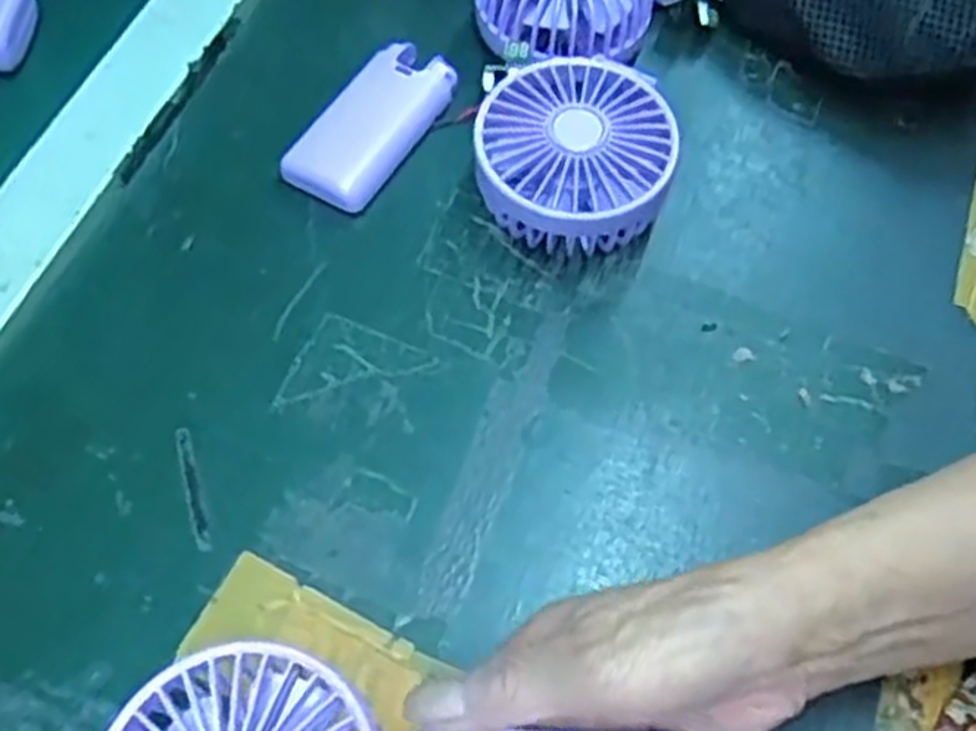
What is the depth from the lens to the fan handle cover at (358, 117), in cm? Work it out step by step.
Opposite edges: (439, 55), (320, 199)
Actual span across the line of sight ≈ 8.7 cm
Span in pixels = sqrt((439 - 320)^2 + (199 - 55)^2) = 187 px
Focal length ≈ 960 px
Depth = focal length * actual span / span in pixels = 960 * 8.7 / 187 = 44.7 cm
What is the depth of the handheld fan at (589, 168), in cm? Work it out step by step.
Opposite edges: (473, 156), (679, 156)
Actual span across the line of sight ≈ 9.1 cm
Span in pixels = 679 - 473 = 206 px
Depth = focal length * actual span / span in pixels = 960 * 9.1 / 206 = 42.4 cm
